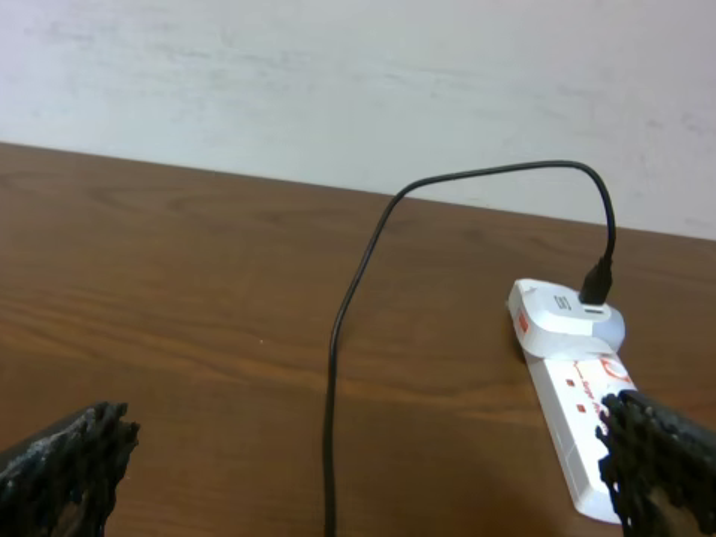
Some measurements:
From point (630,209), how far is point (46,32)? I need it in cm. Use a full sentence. In the real scene, point (630,209) and point (46,32) are separated by 73.0 cm, point to point.
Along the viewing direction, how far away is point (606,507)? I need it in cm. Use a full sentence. Point (606,507) lies at roughly 25.7 cm from the camera.
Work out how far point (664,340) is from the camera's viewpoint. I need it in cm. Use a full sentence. From the viewpoint of this photo, point (664,340) is 40.0 cm away.
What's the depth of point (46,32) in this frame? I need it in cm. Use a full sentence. In this image, the depth of point (46,32) is roughly 54.6 cm.
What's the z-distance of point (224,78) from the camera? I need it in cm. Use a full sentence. Relative to the camera, point (224,78) sits at a depth of 55.8 cm.
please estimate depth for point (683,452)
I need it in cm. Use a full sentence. In this image, the depth of point (683,452) is roughly 7.1 cm.
